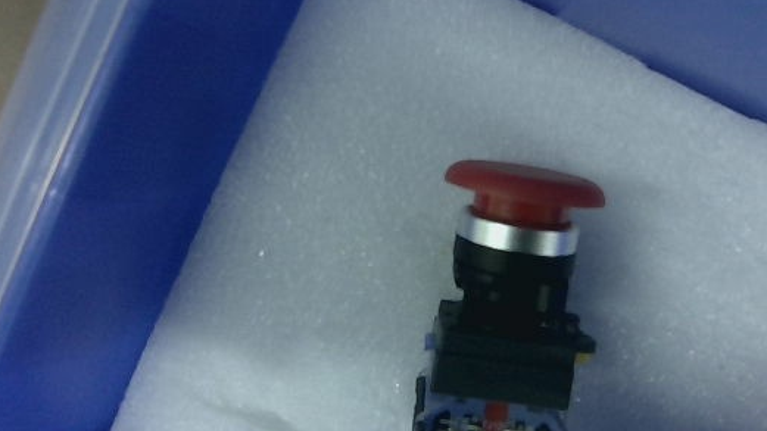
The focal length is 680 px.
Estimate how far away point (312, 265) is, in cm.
18.5
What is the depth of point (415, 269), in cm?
18.5
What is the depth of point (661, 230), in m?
0.18
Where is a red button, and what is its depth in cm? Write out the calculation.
Pixel: (515, 193)
Edge pixels: (455, 184), (590, 207)
Apparent size = √((590 - 455)² + (207 - 184)²) = 137 px
True size ≈ 3.1 cm
Depth = focal length × true size / apparent size = 680 × 3.1 / 137 = 15.4 cm
